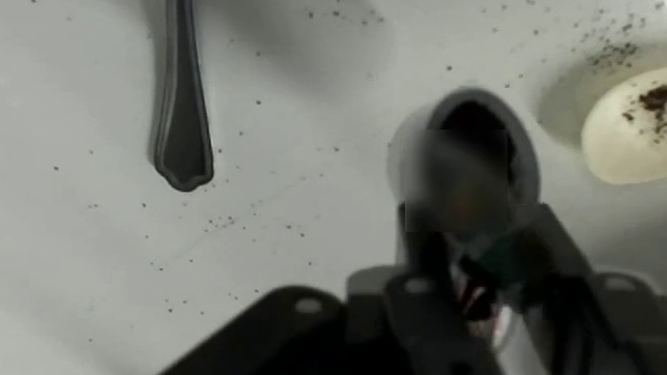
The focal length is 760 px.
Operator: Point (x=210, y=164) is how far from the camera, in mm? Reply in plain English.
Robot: Point (x=210, y=164) sits about 265 millimeters away.
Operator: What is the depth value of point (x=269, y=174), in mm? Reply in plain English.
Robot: Roughly 265 millimeters from the viewpoint.
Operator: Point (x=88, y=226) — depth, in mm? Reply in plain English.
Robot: Somewhere near 299 millimeters.
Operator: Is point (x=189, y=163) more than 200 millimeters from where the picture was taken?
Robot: Yes.
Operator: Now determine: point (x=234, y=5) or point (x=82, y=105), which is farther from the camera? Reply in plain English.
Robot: Point (x=82, y=105) is farther.
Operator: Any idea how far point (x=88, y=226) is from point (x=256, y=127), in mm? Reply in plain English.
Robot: Close to 91 millimeters.
